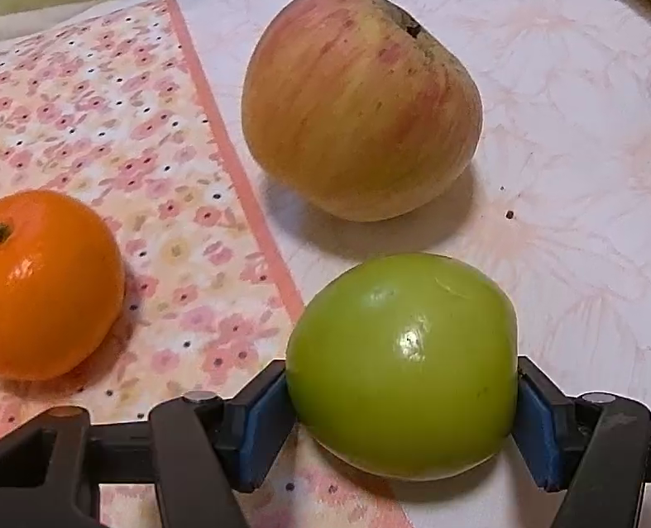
The z-distance from the camera to the spot at (553, 187) is 206 mm.
The picture puts the large red-yellow apple at (357, 102) at a depth of 152 mm.
Between the green apple at (404, 362) and the spot at (626, 96), the one that comes first in depth is the green apple at (404, 362).
The spot at (464, 243) has a depth from the camera of 196 mm.
The camera's distance to the spot at (385, 64) comes out to 151 mm.
